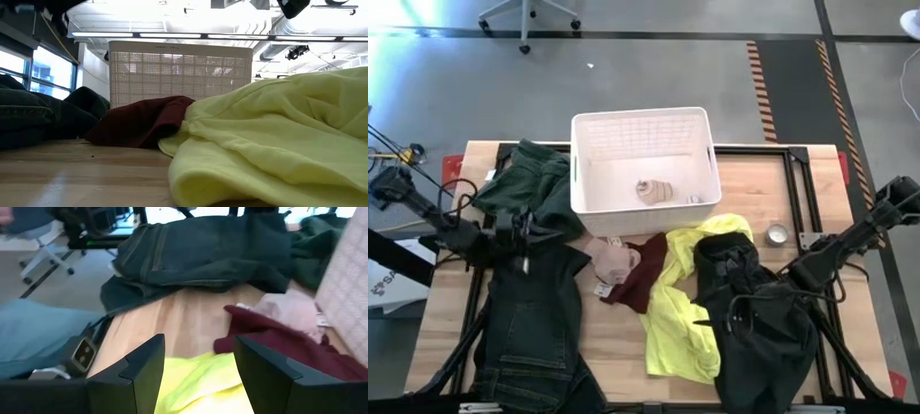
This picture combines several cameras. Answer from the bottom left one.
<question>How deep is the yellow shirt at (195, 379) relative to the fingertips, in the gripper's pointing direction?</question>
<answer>0.102 meters</answer>
